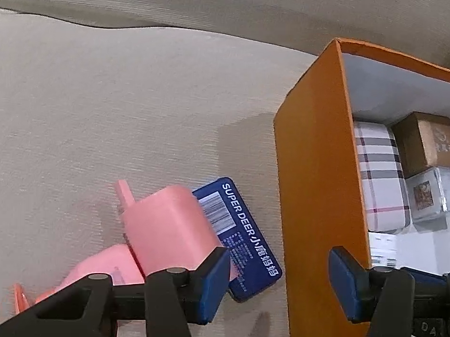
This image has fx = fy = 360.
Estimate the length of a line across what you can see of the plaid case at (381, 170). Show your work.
Actual size ≈ 9.8 cm
Edges: (374, 123), (390, 231)
Size in the image = √((390 - 374)² + (231 - 123)²) = 109 px
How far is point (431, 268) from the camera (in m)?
0.312
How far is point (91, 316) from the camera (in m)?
0.069
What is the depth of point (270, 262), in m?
0.249
